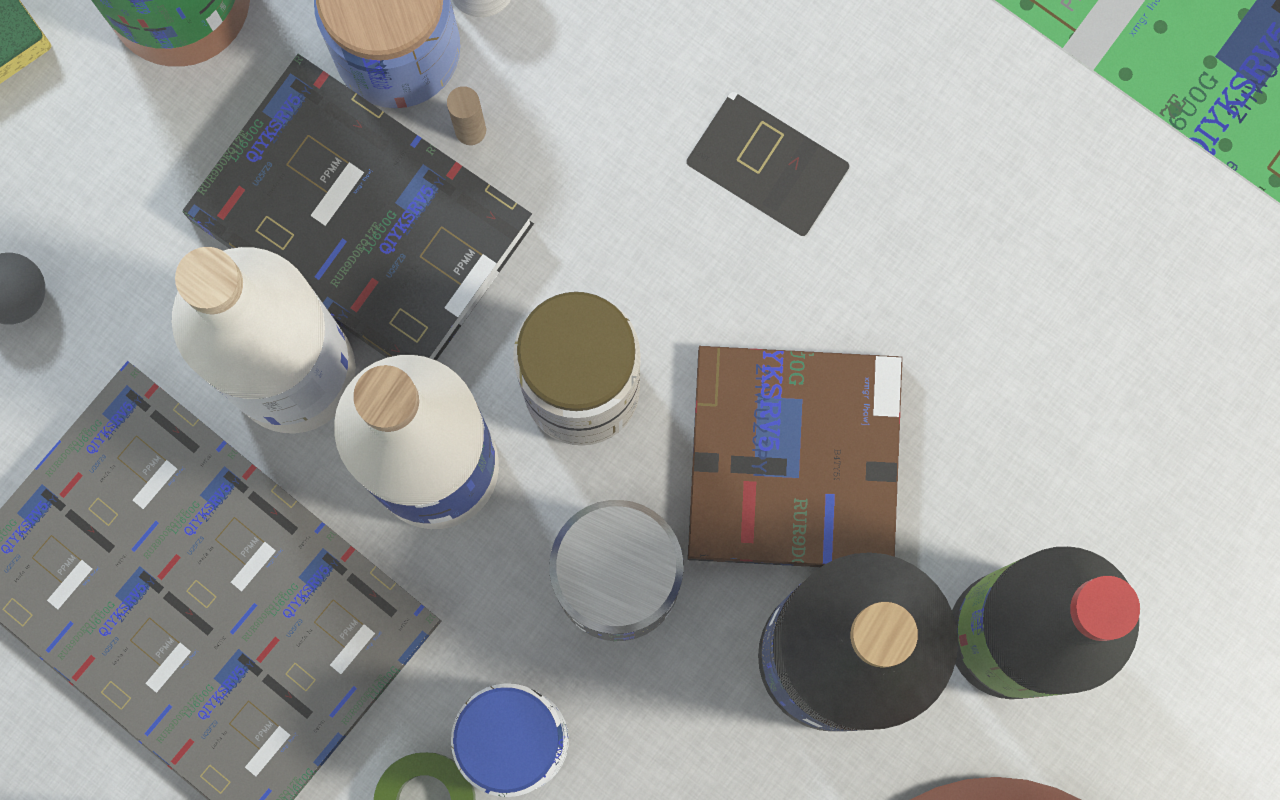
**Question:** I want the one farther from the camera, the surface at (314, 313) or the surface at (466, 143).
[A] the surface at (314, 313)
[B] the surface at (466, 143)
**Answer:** B

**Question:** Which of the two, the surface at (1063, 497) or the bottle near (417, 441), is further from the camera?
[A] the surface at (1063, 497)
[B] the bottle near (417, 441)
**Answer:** A

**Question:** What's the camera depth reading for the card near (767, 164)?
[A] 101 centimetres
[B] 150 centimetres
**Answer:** B

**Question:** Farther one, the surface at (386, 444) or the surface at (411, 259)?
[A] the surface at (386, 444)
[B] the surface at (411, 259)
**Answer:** B

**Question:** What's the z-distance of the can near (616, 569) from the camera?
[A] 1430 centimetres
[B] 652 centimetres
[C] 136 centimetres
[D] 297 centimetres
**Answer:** C

